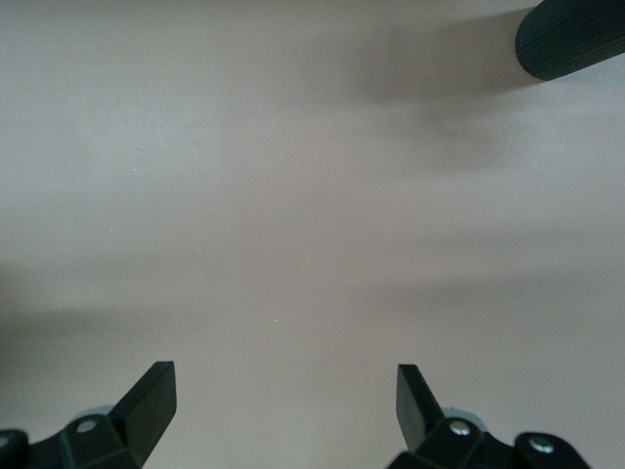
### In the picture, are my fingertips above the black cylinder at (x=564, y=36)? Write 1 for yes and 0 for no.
0.

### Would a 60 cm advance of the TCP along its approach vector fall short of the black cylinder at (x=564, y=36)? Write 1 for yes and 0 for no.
0

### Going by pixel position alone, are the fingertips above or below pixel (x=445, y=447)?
The fingertips appear above pixel (x=445, y=447) in the shot.

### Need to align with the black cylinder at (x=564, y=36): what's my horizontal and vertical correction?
Adjust 27.6 cm to the right and 24.1 cm up.

